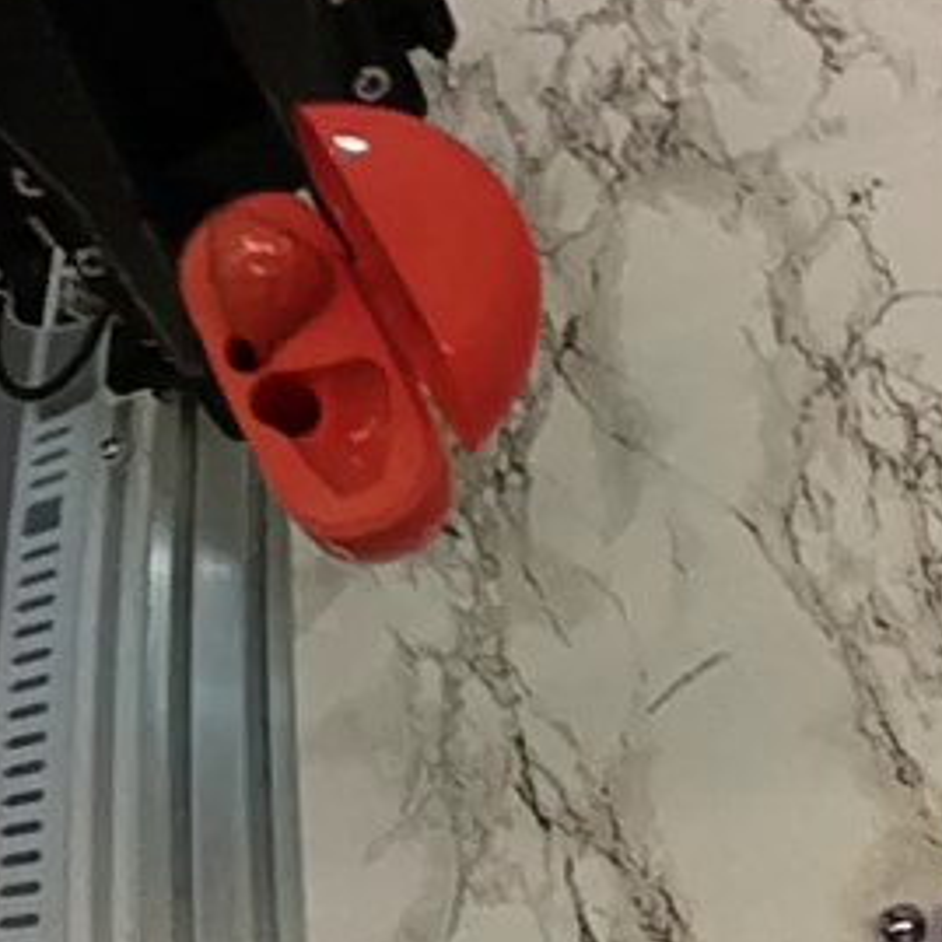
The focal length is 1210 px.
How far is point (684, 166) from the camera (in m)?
0.436
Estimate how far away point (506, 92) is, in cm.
48.8
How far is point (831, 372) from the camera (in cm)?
37.5
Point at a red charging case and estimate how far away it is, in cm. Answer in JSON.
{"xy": [334, 334], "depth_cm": 13.9}
